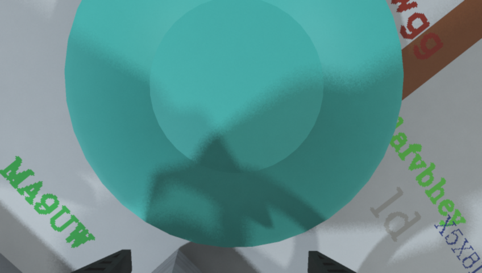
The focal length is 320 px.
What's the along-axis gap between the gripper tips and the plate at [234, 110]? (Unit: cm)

2.9 cm

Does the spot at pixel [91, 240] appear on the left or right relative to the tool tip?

Left

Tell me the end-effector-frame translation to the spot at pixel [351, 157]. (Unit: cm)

5.9 cm right, 3.7 cm up and 2.3 cm forward

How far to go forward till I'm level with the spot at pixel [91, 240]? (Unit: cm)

2.6 cm

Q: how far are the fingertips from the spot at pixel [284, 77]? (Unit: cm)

8.4 cm

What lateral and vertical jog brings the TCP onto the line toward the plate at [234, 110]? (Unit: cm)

0.6 cm right and 5.8 cm up

